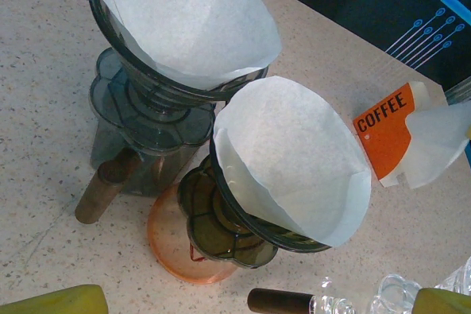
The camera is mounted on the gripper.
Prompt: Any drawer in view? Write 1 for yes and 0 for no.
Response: 0

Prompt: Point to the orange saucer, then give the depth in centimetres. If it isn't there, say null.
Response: [179, 238], 29.4 cm

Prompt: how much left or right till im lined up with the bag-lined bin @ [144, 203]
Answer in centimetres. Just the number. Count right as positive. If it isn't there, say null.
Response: null

